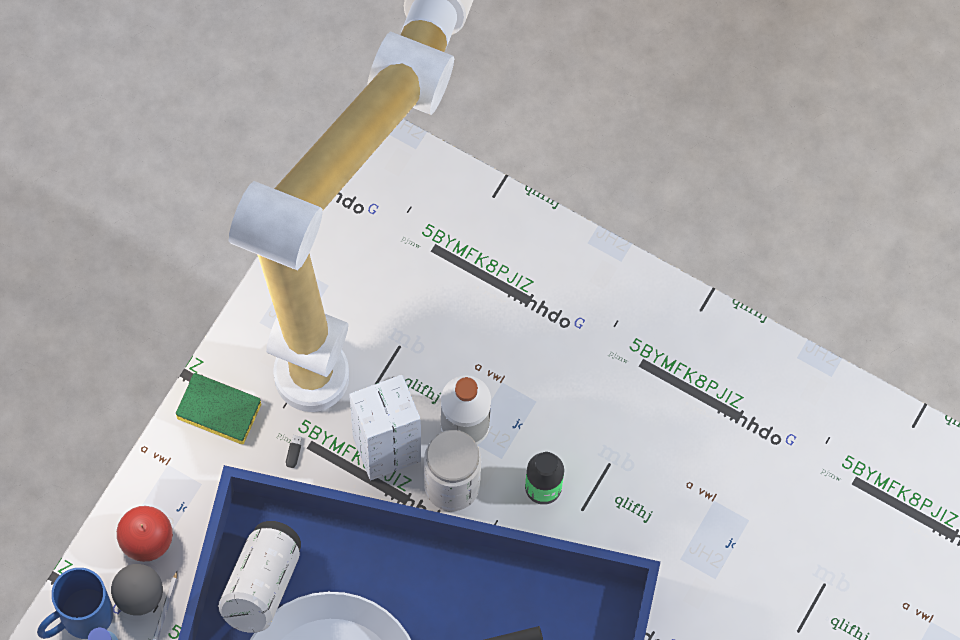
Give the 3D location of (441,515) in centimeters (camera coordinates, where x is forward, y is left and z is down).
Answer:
(413.5, 5.2, 26.2)

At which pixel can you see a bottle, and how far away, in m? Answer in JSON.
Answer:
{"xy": [466, 407], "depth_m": 4.119}

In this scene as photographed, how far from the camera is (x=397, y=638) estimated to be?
4.123 meters

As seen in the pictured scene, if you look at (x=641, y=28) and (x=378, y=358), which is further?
(x=641, y=28)

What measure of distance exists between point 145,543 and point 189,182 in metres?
1.353

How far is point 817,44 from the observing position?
5.472 metres

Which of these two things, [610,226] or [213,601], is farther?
[610,226]

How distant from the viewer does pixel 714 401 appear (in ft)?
14.017

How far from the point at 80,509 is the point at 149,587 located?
1.088 meters

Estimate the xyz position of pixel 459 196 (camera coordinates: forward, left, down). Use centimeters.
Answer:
(436.6, 2.9, -17.4)

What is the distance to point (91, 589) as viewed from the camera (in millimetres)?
4167

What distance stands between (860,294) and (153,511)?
1.631 metres

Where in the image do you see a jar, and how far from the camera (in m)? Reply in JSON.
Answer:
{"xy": [260, 577], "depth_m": 4.060}

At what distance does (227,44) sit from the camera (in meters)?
5.454

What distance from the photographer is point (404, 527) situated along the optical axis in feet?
13.768

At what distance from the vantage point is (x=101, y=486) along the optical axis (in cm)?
518.5

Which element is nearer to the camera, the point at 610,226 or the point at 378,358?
the point at 378,358

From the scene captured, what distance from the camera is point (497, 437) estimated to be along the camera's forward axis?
13.945 feet

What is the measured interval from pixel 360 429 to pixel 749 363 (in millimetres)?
575
